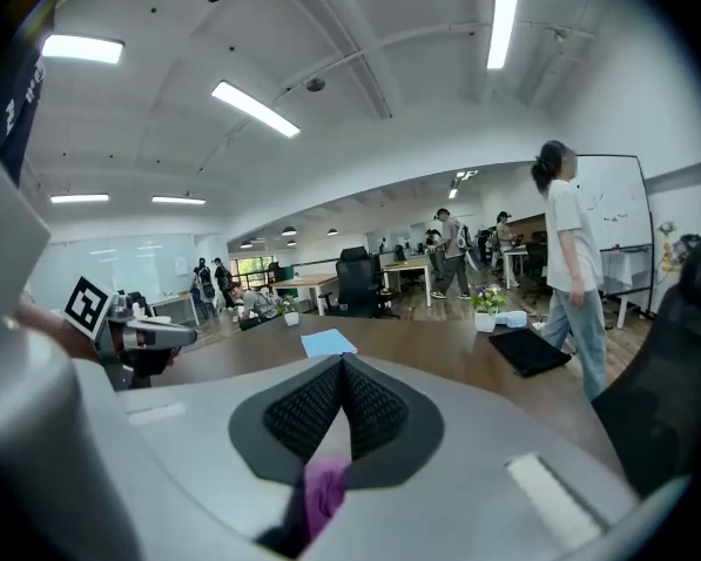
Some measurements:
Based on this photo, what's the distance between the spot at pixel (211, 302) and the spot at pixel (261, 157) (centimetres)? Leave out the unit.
389.8
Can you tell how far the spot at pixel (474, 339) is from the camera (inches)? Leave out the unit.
19.0
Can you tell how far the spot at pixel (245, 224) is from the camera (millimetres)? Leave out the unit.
4274
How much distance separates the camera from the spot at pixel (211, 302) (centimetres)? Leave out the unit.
401.2
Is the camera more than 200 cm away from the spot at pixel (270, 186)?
yep
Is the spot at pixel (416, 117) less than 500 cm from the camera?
yep
